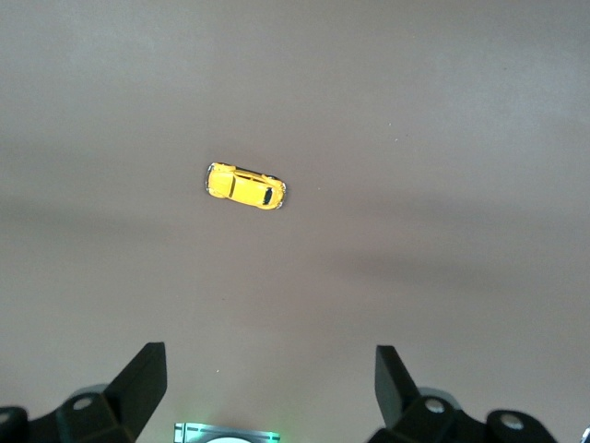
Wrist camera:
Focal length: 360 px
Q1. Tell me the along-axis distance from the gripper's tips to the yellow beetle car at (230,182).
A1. 332 mm

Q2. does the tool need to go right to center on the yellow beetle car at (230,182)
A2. no

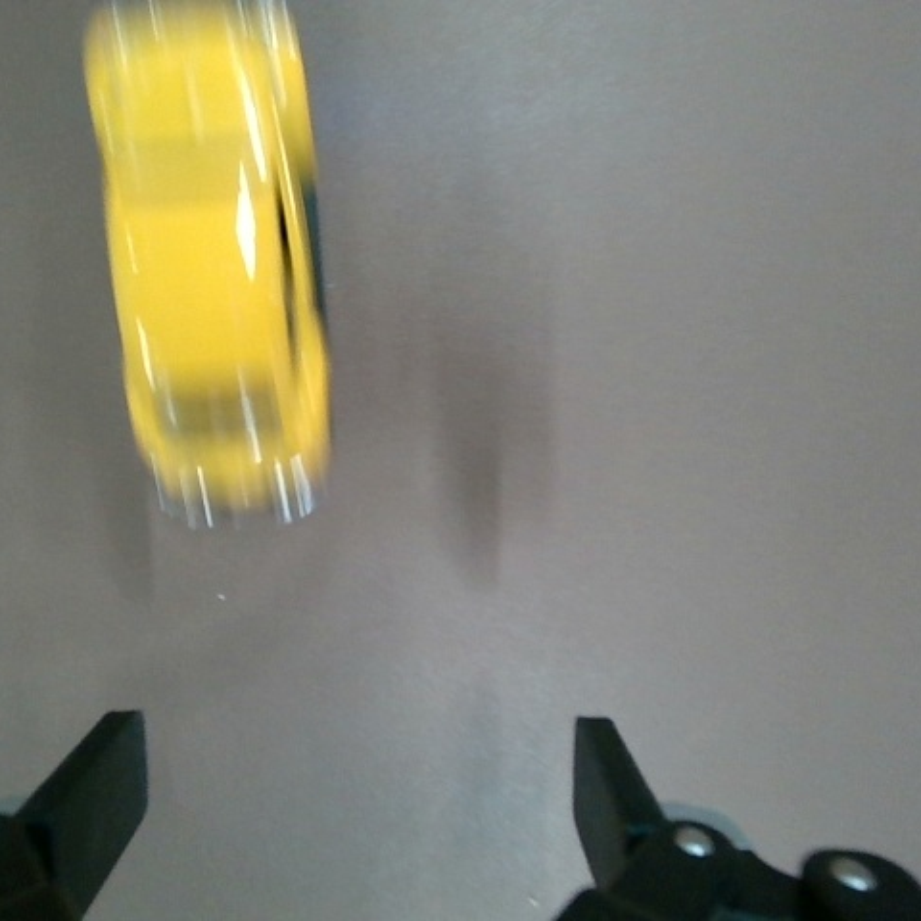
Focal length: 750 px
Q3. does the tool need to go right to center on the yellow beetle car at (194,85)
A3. no

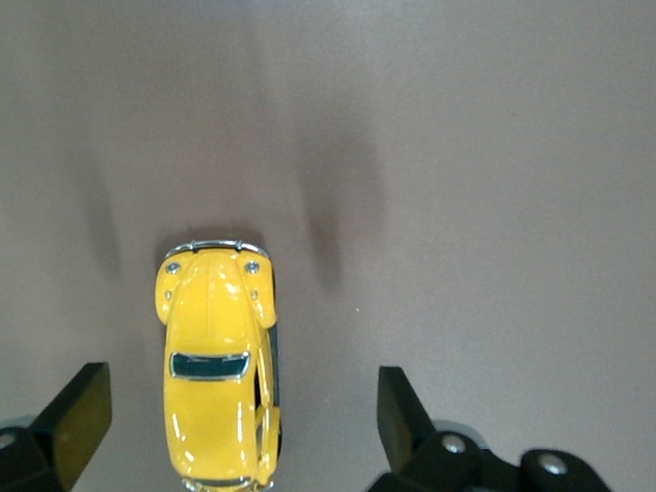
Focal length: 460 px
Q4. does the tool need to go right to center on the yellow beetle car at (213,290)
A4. no

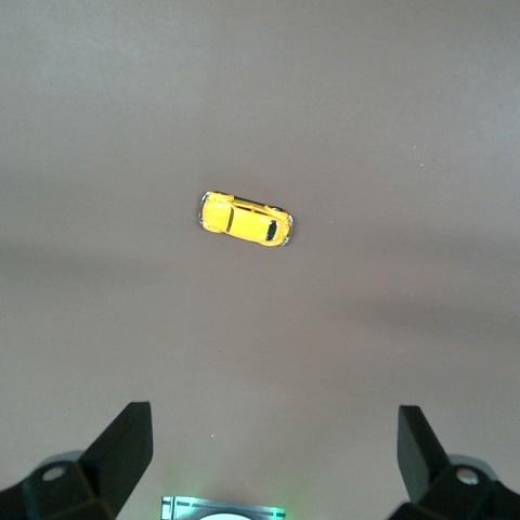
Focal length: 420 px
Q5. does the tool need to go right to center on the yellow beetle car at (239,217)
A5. no

